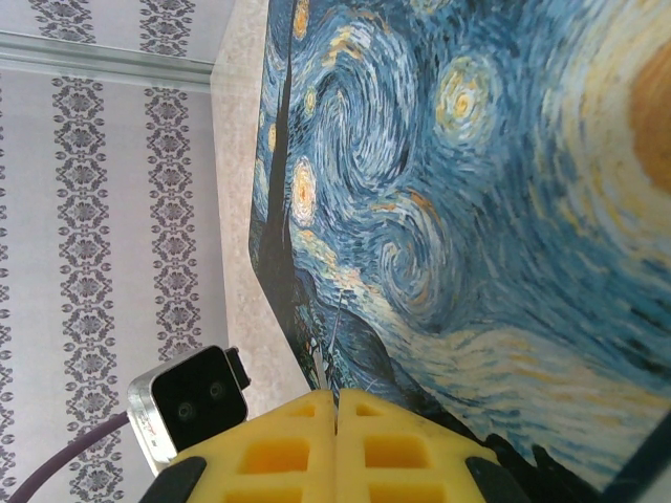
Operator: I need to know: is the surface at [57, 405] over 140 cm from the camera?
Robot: No.
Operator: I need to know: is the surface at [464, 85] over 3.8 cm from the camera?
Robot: Yes.
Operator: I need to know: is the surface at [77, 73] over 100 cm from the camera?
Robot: No.
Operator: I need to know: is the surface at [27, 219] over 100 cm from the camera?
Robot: No.
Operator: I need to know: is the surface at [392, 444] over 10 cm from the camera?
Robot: No.
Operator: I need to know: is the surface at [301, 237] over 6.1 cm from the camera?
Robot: Yes.
